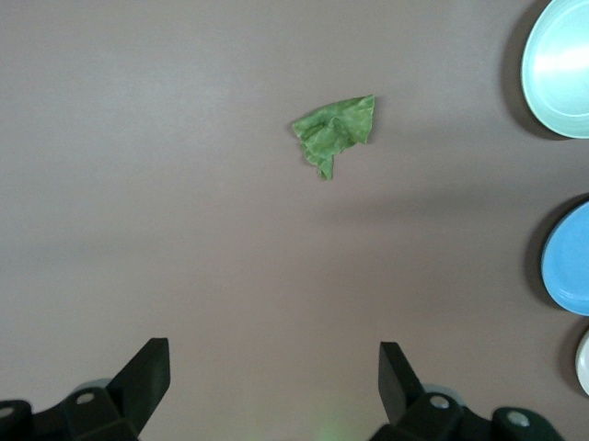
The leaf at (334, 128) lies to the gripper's right.
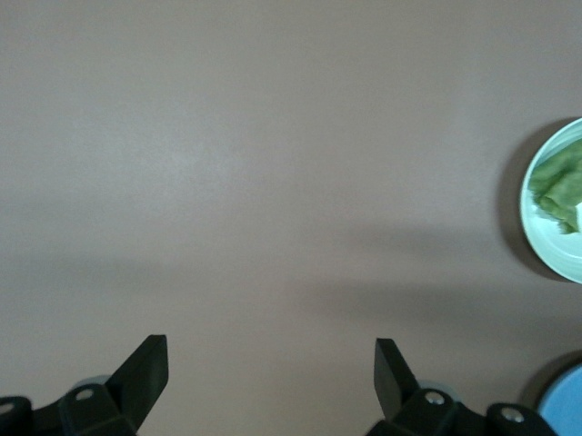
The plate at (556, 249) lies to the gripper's right.
